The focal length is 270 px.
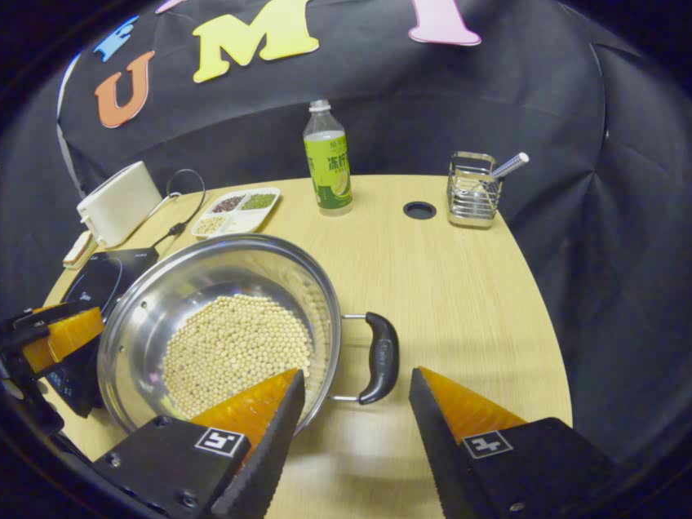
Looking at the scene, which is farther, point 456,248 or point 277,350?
point 456,248

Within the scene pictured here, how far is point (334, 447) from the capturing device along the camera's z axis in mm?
172

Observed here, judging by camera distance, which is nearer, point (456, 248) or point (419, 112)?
point (456, 248)

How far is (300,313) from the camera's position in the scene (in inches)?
9.99

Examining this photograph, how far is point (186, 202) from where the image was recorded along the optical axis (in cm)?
57.0

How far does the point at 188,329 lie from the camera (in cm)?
25.2

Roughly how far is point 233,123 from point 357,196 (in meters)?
0.428

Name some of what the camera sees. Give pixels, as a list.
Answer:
- cooktop [99,283]

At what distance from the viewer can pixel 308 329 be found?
0.241 meters

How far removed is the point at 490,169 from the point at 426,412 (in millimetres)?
398

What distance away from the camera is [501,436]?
5.7cm

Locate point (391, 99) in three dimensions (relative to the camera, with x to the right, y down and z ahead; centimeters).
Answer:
(9.9, -42.5, 50.0)

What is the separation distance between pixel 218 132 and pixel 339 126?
446 mm

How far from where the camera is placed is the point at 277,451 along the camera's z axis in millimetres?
75

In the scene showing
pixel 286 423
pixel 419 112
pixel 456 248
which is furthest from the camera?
pixel 419 112

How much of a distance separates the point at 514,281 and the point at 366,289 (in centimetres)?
19.3

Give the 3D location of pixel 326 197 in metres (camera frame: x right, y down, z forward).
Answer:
(-0.032, -0.114, 0.416)

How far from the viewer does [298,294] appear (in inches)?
10.04
